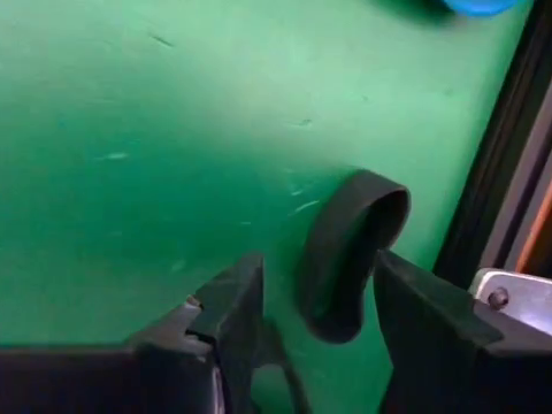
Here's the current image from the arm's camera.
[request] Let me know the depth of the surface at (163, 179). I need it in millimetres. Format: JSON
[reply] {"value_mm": 115}
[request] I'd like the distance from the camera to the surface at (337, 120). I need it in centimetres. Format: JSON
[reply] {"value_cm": 12.6}
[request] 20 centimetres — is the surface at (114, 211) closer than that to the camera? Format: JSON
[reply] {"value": true}
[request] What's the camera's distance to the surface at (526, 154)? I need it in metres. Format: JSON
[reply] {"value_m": 0.139}
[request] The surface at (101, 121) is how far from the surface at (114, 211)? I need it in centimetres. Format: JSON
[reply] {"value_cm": 2.6}
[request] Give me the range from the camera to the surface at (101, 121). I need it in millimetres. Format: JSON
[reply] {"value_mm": 105}
